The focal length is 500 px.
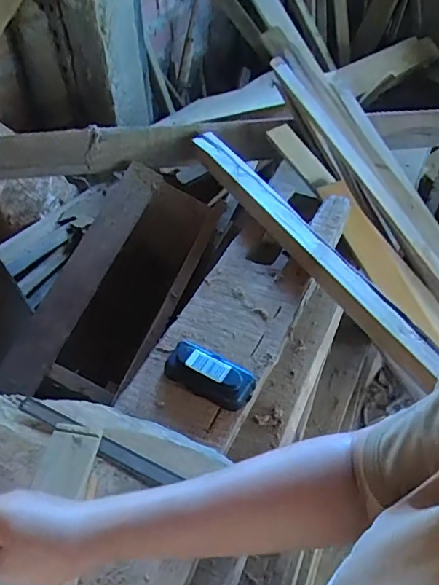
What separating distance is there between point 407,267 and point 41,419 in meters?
0.642

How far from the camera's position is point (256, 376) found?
0.609m

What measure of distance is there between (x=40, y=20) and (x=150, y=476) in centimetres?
122.0

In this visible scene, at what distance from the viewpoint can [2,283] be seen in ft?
2.891

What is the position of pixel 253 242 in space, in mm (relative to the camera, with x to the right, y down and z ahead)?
(66, -95, 962)

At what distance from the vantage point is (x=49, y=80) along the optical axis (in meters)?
1.353

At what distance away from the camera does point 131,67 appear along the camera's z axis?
141.7cm

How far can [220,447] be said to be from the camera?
555 mm

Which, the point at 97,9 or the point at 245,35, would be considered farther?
the point at 245,35

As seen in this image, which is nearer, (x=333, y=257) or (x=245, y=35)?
(x=333, y=257)

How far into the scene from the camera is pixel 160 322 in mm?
766

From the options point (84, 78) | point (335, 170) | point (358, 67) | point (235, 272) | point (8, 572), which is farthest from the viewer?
point (358, 67)

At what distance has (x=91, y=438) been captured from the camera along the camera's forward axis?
487mm

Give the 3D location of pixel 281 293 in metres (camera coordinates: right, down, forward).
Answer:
(0.086, 0.001, 0.698)

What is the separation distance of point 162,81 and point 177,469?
1495 mm

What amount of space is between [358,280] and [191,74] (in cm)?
181.7

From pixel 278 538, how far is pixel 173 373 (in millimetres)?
273

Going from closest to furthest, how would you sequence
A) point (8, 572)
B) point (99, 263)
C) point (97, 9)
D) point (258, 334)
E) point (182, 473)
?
point (8, 572)
point (182, 473)
point (258, 334)
point (99, 263)
point (97, 9)

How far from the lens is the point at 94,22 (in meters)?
1.242

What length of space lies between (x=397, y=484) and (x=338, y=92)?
2.862 ft

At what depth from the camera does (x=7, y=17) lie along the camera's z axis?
3.884 ft

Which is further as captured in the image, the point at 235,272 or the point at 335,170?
the point at 335,170

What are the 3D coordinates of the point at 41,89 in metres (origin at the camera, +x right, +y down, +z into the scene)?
(-0.484, -0.549, 1.356)
